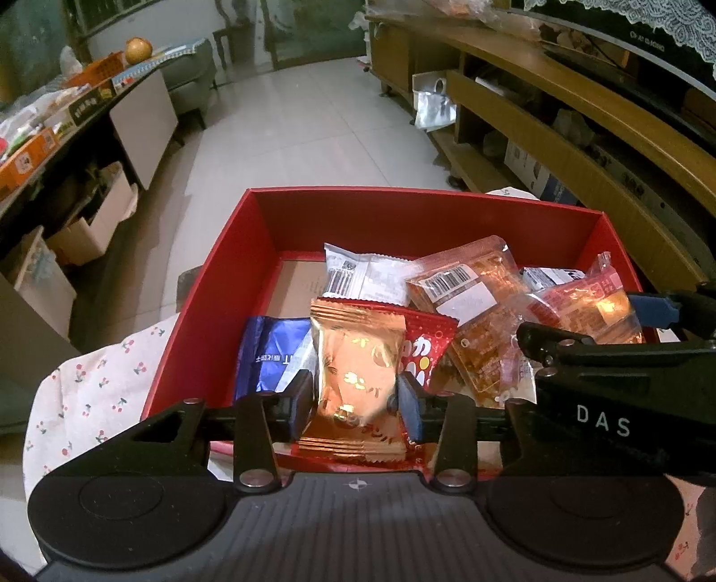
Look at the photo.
So how far is the gold foil packet at (354,367) from the red open box at (403,199)?
1: 13.5 centimeters 2: 27.6 centimeters
Answer: 1
which of pixel (185,261) and the gold foil packet at (354,367) does the camera see from farther away
1: the gold foil packet at (354,367) 2: pixel (185,261)
Answer: 2
Which has the larger distance to the camera, pixel (511,390) or pixel (309,96)?
1: pixel (511,390) 2: pixel (309,96)
Answer: 2
I'm wondering how far the cherry-print cloth at (99,390) is from pixel (186,152).
1: 244.1 centimeters 2: 123.5 centimeters
Answer: 2
What distance separates the cherry-print cloth at (99,390) from the camera?
1: 14.9 centimeters 2: 29.4 centimeters 3: 20.9 centimeters
Answer: 3
